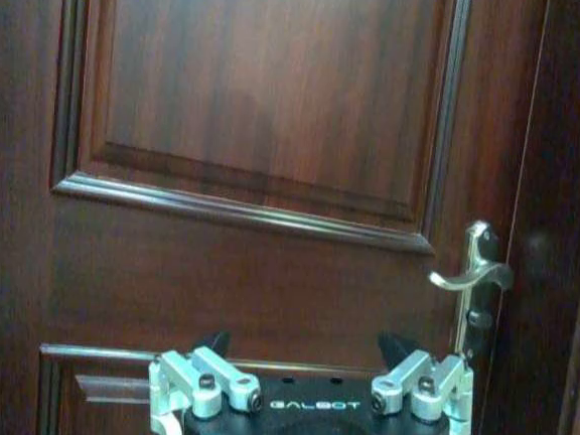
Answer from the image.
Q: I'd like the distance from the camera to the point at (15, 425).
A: Approximately 335 millimeters.
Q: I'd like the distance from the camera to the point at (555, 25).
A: Approximately 433 millimeters.
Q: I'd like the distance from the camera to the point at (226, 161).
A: Approximately 368 millimeters.
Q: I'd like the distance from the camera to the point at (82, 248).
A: Approximately 337 millimeters.
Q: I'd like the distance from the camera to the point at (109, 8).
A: Approximately 330 millimeters.
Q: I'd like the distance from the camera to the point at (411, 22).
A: Approximately 409 millimeters.
